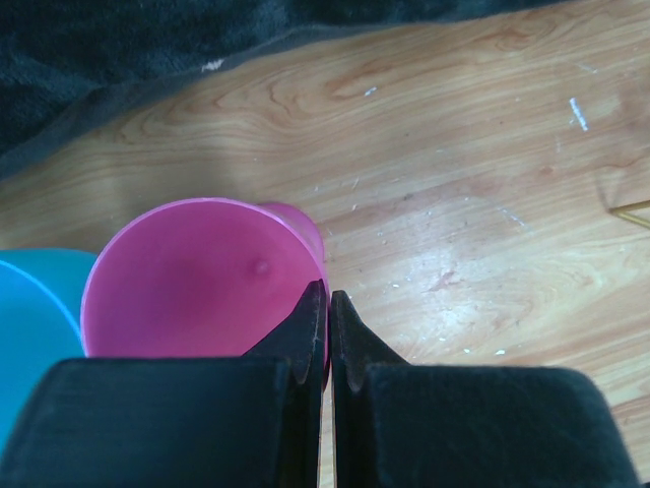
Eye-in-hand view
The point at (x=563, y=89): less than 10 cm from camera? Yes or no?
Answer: no
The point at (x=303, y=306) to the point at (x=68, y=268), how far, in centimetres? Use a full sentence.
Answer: Between the point at (x=303, y=306) and the point at (x=68, y=268), the distance is 9.5 cm.
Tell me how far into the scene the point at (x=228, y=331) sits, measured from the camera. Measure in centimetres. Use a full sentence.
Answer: The camera is separated from the point at (x=228, y=331) by 17.5 cm.
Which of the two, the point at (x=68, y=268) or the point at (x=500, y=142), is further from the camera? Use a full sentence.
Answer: Of the point at (x=68, y=268) and the point at (x=500, y=142), the one sitting further away is the point at (x=500, y=142).
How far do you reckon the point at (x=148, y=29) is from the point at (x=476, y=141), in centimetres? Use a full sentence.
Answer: Going straight from the point at (x=148, y=29) to the point at (x=476, y=141) covers 22.6 cm.
